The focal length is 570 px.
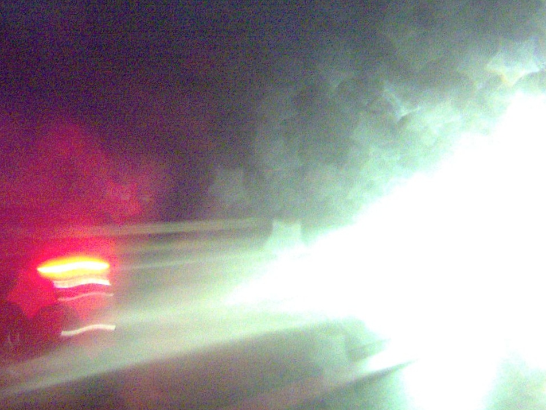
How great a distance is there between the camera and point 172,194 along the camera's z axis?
23.2 m

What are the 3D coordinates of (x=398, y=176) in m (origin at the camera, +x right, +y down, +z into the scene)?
(8.81, -1.93, 41.11)

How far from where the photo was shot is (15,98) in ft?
60.4

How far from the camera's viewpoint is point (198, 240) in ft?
58.3

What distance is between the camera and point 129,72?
22664 mm

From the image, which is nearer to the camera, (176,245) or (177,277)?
(177,277)

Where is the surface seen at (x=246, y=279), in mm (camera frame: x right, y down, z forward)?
(-461, 1221, 9737)

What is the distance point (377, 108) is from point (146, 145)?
81.4 feet

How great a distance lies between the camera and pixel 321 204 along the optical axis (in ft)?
98.9

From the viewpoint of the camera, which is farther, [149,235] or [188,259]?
[149,235]

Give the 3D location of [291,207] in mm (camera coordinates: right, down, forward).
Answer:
(895, 127, 28594)

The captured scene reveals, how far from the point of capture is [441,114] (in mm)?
42150

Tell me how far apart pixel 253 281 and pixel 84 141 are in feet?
48.0

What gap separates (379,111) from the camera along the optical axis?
161 ft

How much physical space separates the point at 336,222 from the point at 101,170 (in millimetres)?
11342

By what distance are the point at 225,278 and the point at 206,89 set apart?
14.9m

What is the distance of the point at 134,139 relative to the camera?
26.4 meters

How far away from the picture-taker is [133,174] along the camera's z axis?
26.6 m

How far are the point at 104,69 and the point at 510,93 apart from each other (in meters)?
48.4

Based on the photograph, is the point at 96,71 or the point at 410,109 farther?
the point at 410,109

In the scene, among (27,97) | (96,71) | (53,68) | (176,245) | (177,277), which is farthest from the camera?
(53,68)

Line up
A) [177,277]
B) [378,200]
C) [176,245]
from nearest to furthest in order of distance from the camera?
[177,277] → [176,245] → [378,200]

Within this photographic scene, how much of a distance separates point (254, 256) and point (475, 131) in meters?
40.8
